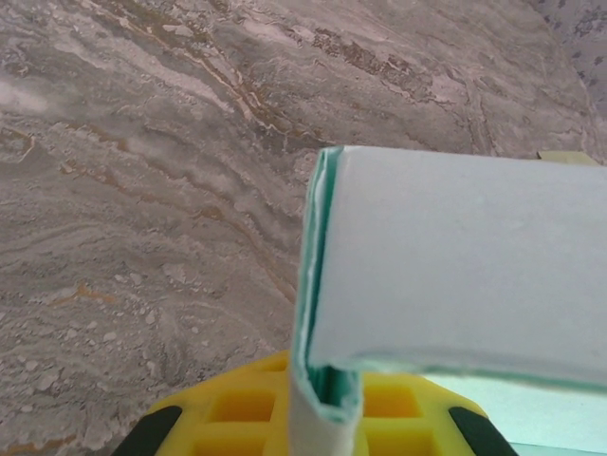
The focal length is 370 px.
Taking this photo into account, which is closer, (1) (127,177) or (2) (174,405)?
(2) (174,405)

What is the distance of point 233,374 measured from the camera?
0.244ft

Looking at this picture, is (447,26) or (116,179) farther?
(447,26)

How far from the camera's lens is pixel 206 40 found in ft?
0.719

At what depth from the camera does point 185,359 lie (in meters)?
0.149

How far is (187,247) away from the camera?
16.7 cm

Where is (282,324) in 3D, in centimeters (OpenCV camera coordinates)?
(-1.2, 4.5, 17.5)

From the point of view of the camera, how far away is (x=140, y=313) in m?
0.148

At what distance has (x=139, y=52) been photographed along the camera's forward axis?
194 millimetres

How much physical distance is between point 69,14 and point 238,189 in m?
0.120

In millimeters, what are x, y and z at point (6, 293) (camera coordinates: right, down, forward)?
(-106, 23, 130)

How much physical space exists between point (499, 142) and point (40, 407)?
1.230 feet

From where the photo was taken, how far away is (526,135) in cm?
37.9

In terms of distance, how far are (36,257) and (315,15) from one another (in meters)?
0.249

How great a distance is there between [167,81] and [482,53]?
356 millimetres

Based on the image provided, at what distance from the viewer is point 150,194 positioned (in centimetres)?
16.8

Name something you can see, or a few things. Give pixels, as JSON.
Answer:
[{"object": "box", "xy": [446, 275]}]

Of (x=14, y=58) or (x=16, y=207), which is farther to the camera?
(x=14, y=58)
